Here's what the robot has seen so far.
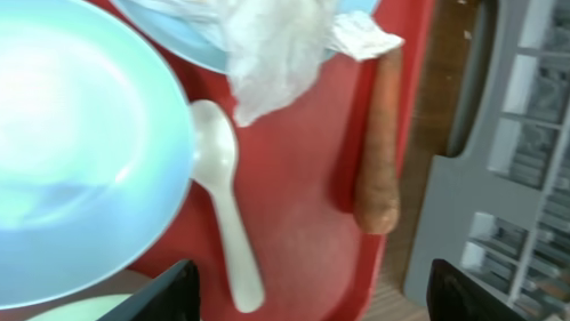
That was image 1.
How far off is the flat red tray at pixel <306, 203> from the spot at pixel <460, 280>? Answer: 20.1 cm.
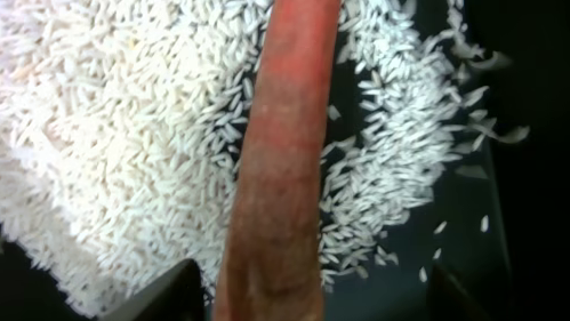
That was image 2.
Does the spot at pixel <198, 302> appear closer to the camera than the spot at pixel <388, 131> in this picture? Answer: Yep.
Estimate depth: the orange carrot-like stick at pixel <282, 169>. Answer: 10.6 cm.
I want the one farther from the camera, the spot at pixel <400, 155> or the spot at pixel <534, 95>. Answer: The spot at pixel <400, 155>.
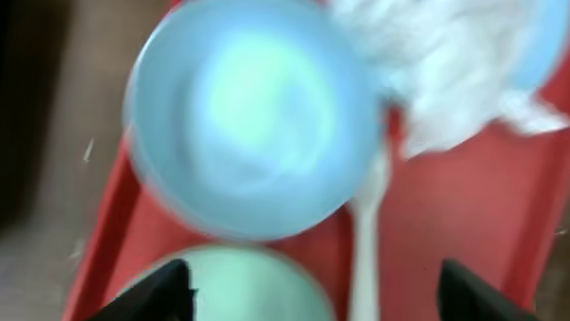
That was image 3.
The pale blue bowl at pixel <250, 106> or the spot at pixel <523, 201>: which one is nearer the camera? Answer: The pale blue bowl at pixel <250, 106>.
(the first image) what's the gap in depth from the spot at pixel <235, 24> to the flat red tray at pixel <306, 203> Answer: 10.5 cm.
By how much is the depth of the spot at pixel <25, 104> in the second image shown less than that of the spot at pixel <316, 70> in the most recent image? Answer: 9.4 cm.
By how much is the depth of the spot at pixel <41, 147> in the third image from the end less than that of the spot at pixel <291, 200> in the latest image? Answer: 4.2 cm.
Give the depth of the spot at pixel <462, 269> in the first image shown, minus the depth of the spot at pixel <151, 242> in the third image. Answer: 10.7 cm.
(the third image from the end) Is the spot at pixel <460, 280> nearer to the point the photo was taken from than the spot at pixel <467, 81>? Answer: Yep.
